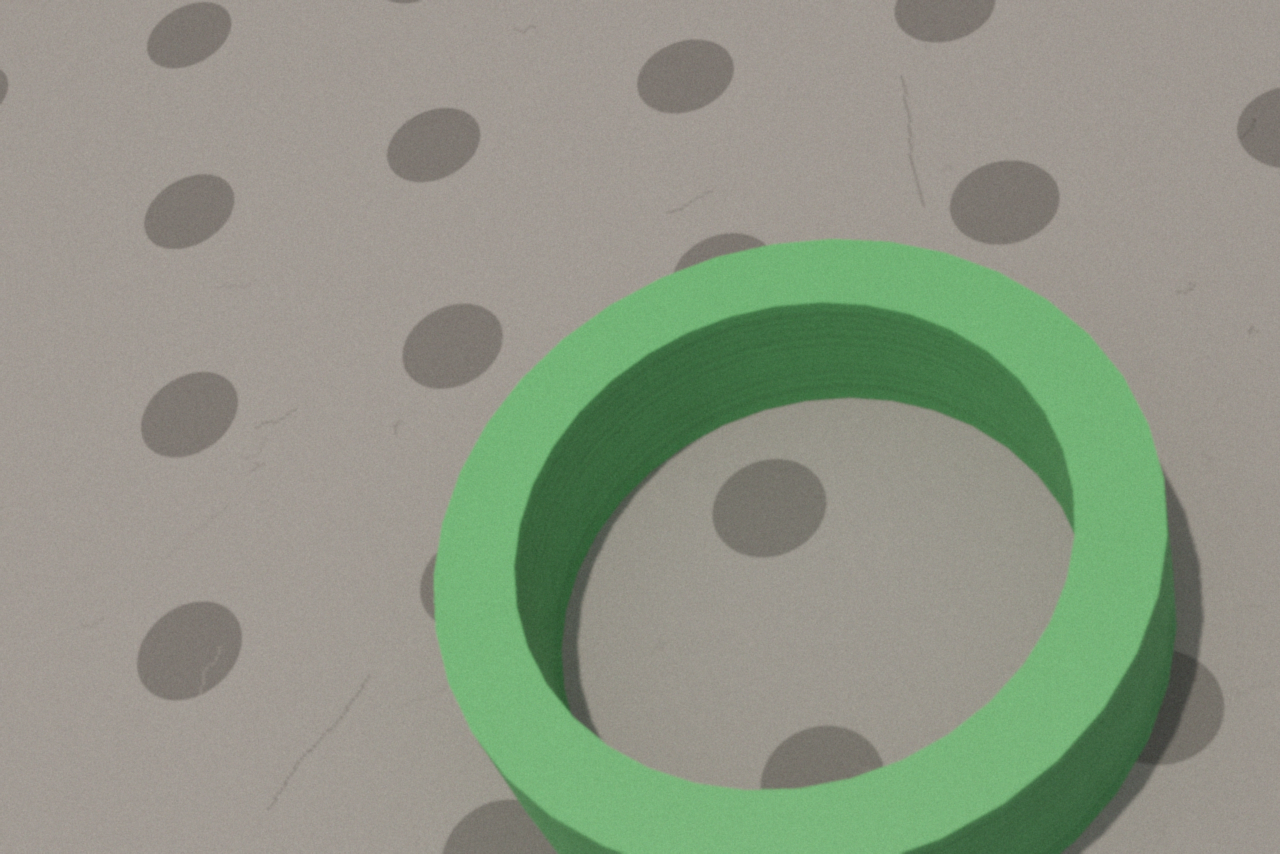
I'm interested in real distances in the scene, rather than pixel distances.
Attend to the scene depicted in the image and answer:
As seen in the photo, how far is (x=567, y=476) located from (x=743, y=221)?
0.064 metres

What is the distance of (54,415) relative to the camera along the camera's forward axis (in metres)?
0.371

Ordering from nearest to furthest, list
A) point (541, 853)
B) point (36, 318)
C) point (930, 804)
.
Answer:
1. point (930, 804)
2. point (541, 853)
3. point (36, 318)

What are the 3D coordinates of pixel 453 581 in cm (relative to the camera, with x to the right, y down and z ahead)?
(-2.6, 2.1, 30.2)

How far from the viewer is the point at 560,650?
31.9 centimetres

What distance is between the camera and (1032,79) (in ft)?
1.180

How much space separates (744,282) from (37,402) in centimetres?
13.1

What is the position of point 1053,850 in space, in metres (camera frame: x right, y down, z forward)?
(0.053, 0.054, 0.282)

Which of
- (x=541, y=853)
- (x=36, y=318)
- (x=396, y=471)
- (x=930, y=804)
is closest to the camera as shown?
(x=930, y=804)

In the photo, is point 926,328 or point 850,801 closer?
point 850,801

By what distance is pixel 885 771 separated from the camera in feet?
0.885

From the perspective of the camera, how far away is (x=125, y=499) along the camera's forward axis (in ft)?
1.170

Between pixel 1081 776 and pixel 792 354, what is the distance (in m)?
0.081

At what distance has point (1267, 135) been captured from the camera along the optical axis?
34.1 cm

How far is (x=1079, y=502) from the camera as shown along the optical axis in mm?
285

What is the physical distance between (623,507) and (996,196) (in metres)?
0.078

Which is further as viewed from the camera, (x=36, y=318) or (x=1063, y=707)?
(x=36, y=318)

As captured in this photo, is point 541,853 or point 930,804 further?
point 541,853

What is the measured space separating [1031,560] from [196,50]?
7.75 inches

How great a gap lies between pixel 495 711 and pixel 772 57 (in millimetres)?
141

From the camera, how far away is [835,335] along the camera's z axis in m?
0.320

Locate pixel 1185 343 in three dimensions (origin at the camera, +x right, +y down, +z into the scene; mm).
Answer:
(80, -12, 323)

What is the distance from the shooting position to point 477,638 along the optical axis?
11.64 inches
